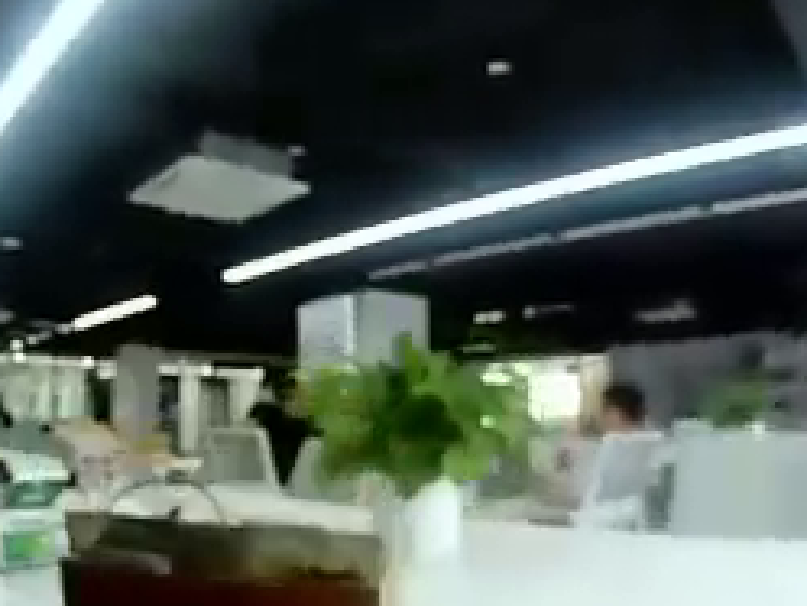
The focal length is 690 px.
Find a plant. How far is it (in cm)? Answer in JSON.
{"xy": [419, 416], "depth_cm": 95.4}
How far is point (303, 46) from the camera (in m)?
3.22
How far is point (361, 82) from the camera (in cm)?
354.4
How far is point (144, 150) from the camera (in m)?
4.17
